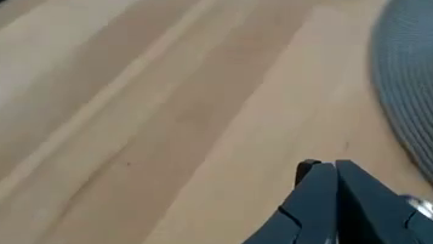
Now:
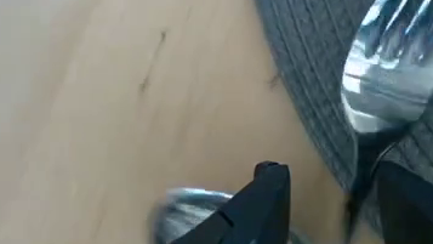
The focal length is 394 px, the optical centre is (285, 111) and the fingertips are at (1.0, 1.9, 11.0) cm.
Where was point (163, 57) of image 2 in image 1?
[348, 153]
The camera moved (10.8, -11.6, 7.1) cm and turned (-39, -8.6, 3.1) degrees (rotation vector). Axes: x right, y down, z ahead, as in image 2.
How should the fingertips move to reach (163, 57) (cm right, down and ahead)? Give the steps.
Match in image 1: (348, 153)
Lens distortion: small
With the camera's turn undone = (348, 153) rotated by (39, 8.6, -3.1) degrees = (426, -156)
Disparity in x = 426 - 163 = 263 px
Pixels from centre = 426 - 285 = 141 px
Depth = (focal length * move right - pixels from centre * move ahead) / disparity = (394 * 10.8 - 141 * 7.1) / 263 = (4255.2 - 1001.1) / 263 = 3254.1 / 263 = 12.4 cm
Right of the camera = (x - centre x) * depth / focal length = (163 - 285) * 12.4 / 394 = -3.8 cm
Down from the camera = (y - centre y) * depth / focal length = (57 - 111) * 12.4 / 394 = -1.7 cm
From the fingertips = (right, down, depth) - fingertips = (-3.8, -1.7, 12.4) - (1.0, 1.9, 11.0) = (-4.8, -3.6, 1.4) cm
Is that point where the fingertips would close? no
